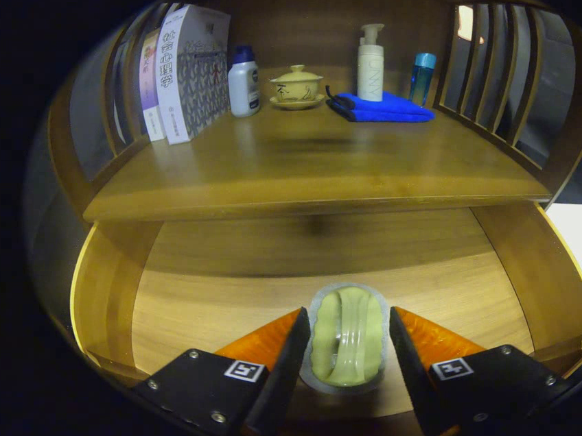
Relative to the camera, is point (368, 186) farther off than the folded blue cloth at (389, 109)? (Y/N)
N.
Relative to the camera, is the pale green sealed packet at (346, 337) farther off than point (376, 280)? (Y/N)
N.
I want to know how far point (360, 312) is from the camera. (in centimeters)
Roughly 15.3 centimeters.
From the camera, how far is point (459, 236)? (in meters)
Approximately 0.239 meters.
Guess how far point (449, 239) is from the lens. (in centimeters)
23.8 centimeters.
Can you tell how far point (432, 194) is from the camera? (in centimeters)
Roughly 14.4 centimeters.
